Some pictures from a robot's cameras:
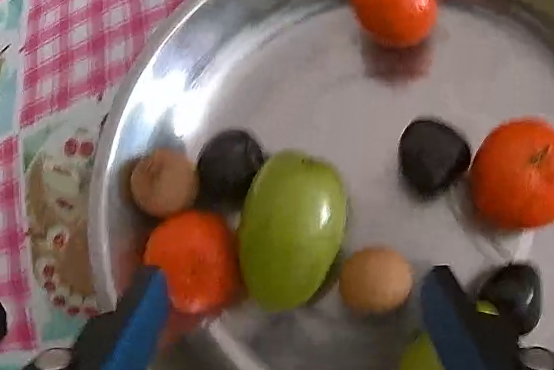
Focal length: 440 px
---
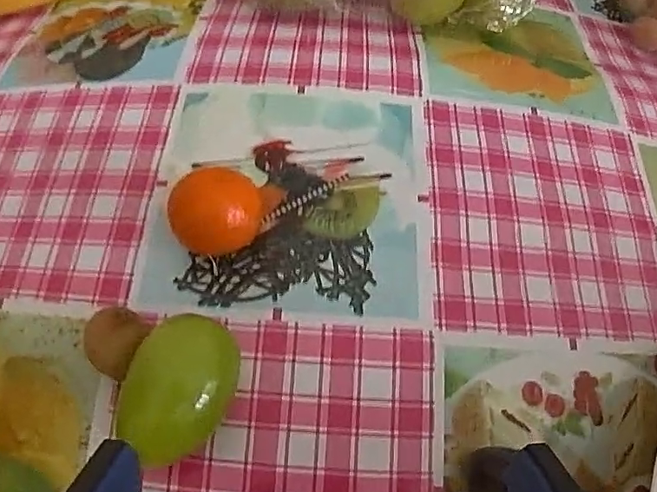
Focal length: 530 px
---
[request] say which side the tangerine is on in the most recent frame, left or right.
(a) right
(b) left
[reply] (b) left
